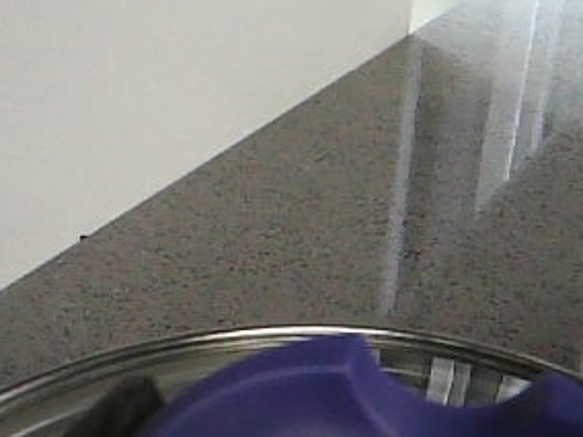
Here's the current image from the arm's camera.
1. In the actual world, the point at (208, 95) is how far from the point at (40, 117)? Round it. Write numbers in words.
twelve centimetres
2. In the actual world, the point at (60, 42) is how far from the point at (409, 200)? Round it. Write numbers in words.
twenty centimetres
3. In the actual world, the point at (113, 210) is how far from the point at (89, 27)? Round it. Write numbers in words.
ten centimetres
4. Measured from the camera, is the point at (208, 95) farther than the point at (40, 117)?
yes
